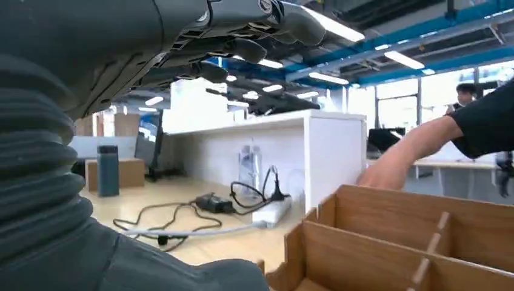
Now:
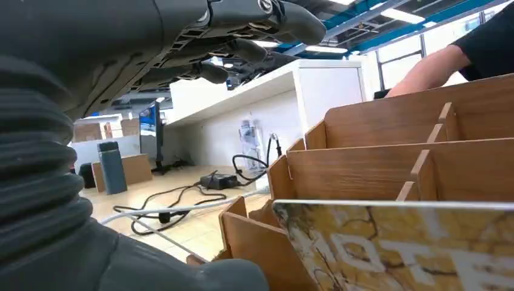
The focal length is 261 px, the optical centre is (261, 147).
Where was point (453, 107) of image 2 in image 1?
[450, 217]
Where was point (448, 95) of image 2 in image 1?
[447, 203]
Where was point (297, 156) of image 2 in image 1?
[311, 228]
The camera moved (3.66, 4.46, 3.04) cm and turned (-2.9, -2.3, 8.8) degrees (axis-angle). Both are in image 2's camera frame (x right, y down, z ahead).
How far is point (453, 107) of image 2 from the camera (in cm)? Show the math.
Same point in image 1: (450, 217)
Lens distortion: small
Corrected for the turn = (450, 217) rotated by (2.9, 2.3, -8.8) degrees = (472, 174)
Disparity in y = 174 - 107 = 67 px
Pixels from centre = 174 - 147 = 27 px
Depth = (focal length * move down - pixels from centre * move ahead) / disparity = (261 * 4.46 - 27 * 3.04) / 67 = (1164.06 - 82.08) / 67 = 1081.98 / 67 = 16.1 cm
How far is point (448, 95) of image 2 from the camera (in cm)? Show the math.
Same point in image 1: (447, 203)
Lens distortion: small
Corrected for the turn = (447, 203) rotated by (2.9, 2.3, -8.8) degrees = (467, 160)
Disparity in y = 160 - 95 = 65 px
Pixels from centre = 160 - 147 = 13 px
Depth = (focal length * move down - pixels from centre * move ahead) / disparity = (261 * 4.46 - 13 * 3.04) / 65 = (1164.06 - 39.52) / 65 = 1124.54 / 65 = 17.3 cm
